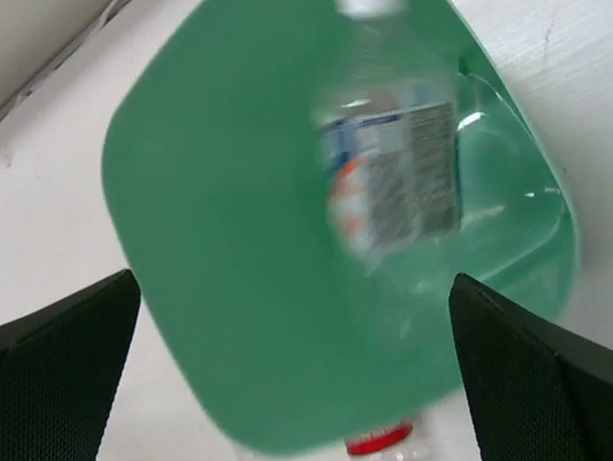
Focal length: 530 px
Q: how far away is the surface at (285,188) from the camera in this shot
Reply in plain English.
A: From the lens, the surface at (285,188) is about 40.6 cm away.
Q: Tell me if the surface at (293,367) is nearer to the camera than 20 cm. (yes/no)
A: No
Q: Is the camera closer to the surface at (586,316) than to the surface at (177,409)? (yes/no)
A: Yes
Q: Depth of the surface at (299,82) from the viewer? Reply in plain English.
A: The surface at (299,82) is at a depth of 33.8 cm.
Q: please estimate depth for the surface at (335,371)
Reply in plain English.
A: Measured from the camera, the surface at (335,371) is 32.1 cm away.
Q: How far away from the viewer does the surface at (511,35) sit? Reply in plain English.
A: Seen from the camera, the surface at (511,35) lies at a depth of 41.2 cm.
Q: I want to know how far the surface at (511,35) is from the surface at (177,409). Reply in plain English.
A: Between the surface at (511,35) and the surface at (177,409), the distance is 54.1 cm.
